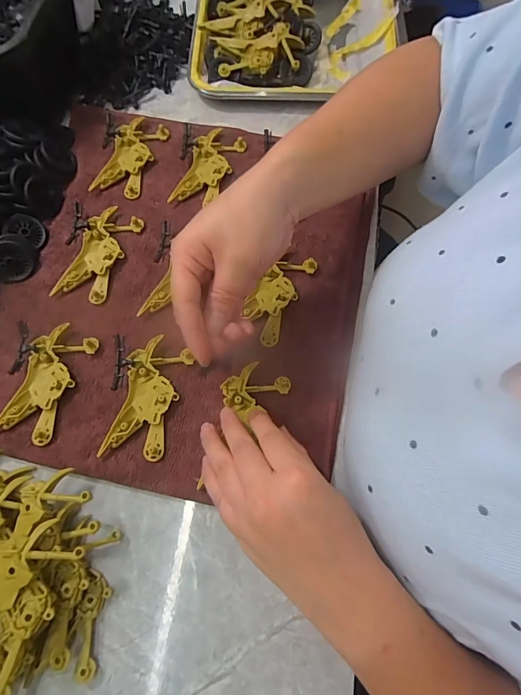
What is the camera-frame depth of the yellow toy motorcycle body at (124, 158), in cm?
41.4
